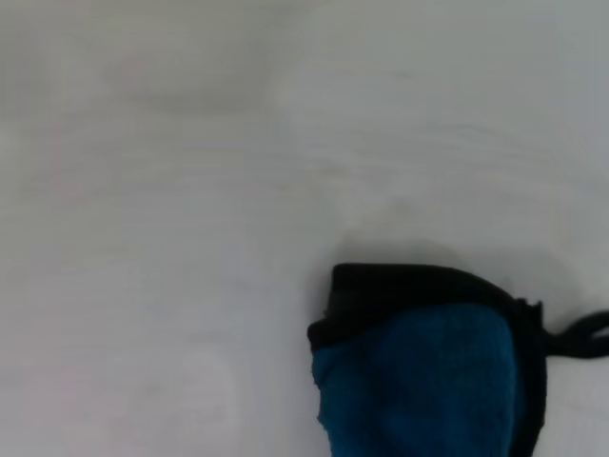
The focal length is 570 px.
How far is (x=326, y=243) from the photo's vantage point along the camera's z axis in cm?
21.7

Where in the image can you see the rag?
(423, 381)

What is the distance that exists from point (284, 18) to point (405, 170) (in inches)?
3.08

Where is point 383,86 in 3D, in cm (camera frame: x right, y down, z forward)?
(3.0, -5.9, 23.9)

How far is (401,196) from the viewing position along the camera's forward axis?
230mm

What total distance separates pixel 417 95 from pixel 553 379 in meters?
0.127

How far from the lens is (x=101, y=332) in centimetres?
19.1

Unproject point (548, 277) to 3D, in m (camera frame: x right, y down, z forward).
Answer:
(0.098, 0.020, 0.239)

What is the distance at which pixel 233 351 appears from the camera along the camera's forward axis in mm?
200

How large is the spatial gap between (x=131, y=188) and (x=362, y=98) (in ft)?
0.320

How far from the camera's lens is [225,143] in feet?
0.711

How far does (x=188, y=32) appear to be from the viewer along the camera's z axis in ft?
0.726

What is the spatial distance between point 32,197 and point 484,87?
0.185 metres

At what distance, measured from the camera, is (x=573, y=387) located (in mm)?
231

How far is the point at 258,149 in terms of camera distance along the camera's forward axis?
220 mm
